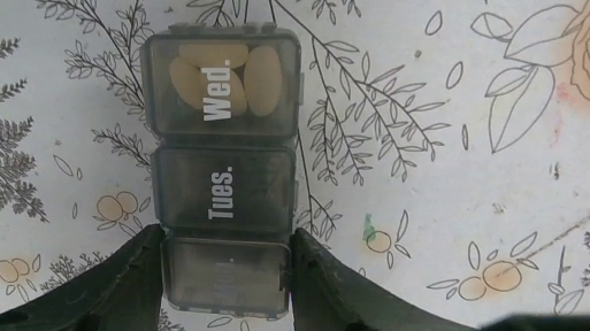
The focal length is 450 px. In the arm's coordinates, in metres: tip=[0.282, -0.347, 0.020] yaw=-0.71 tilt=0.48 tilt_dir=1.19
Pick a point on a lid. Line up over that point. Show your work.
Lid: at (238, 278)
Going straight down, the gripper lands at: (225, 238)
Gap right in the picture ≈ 0.007 m
Gap up in the picture ≈ -0.003 m
Picture right, in the arm's axes = (cos(yaw), sin(yaw)) = (cos(-0.71), sin(-0.71)) = (0.758, -0.652)
Picture up, in the arm's axes = (-sin(yaw), cos(yaw)) = (0.652, 0.758)
Move = gap right × picture right + gap up × picture up = 0.007 × (0.758, -0.652) + (-0.003) × (0.652, 0.758) = (0.003, -0.007) m
Goal = tip + move = (0.282, -0.347) + (0.003, -0.007) = (0.285, -0.354) m
Distance to move = √(0.003² + (-0.007)²) = 0.008 m
Already lined up (within 0.02 m)? 0.008 < 0.02, so yes
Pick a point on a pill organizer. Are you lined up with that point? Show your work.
Pill organizer: at (223, 90)
Going straight down, the gripper lands at: (225, 238)
Gap right in the picture ≈ 0.003 m
Gap up in the picture ≈ 0.054 m
Picture right, in the arm's axes = (cos(yaw), sin(yaw)) = (cos(-0.71), sin(-0.71)) = (0.758, -0.652)
Picture up, in the arm's axes = (-sin(yaw), cos(yaw)) = (0.652, 0.758)
Move = gap right × picture right + gap up × picture up = 0.003 × (0.758, -0.652) + 0.054 × (0.652, 0.758) = (0.037, 0.039) m
Goal = tip + move = (0.282, -0.347) + (0.037, 0.039) = (0.319, -0.308) m
Distance to move = √(0.037² + 0.039²) = 0.054 m
Lined up (within 0.02 m)? 0.054 ≥ 0.02, so no
